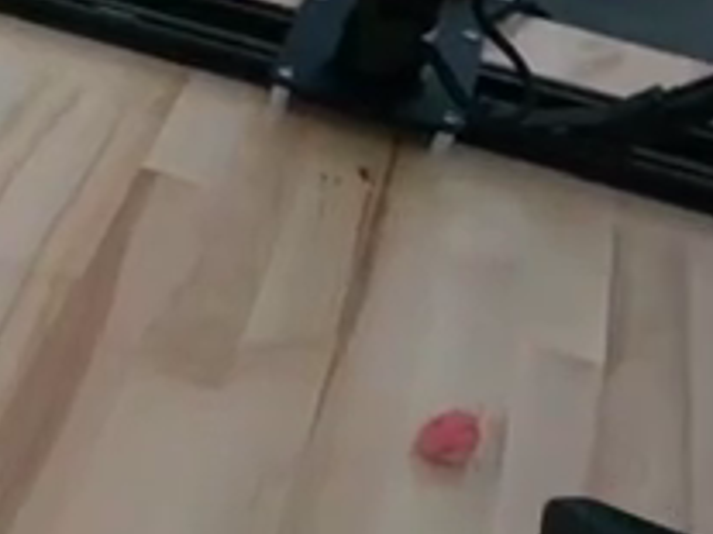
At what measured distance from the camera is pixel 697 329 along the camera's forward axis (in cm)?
70.1

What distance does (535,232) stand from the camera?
2.402ft

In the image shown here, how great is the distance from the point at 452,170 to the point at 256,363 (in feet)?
0.768

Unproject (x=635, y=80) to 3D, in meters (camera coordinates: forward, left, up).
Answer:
(0.877, -0.189, 0.130)

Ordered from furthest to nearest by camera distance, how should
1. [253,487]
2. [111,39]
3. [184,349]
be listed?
[111,39] > [184,349] > [253,487]

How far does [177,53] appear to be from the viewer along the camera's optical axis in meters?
0.772

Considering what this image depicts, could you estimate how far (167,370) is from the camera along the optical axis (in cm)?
56.0

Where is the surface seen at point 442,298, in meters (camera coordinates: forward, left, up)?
(0.660, -0.045, -0.018)

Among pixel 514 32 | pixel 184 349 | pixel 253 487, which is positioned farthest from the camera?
pixel 514 32

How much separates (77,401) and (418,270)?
0.230m

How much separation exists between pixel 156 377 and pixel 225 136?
0.220m

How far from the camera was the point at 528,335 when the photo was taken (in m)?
0.657

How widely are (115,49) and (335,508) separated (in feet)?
1.266

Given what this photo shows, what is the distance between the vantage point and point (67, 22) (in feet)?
2.517

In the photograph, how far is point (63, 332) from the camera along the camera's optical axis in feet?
1.836

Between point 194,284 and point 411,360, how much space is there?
0.123 m

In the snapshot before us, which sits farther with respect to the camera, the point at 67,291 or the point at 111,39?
the point at 111,39

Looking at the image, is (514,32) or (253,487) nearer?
(253,487)

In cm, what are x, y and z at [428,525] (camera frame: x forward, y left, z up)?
(53.5, -3.2, -12.1)

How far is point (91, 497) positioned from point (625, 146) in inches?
17.84

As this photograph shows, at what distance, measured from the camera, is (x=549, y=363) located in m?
0.644

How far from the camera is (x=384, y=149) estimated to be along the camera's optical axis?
755 millimetres
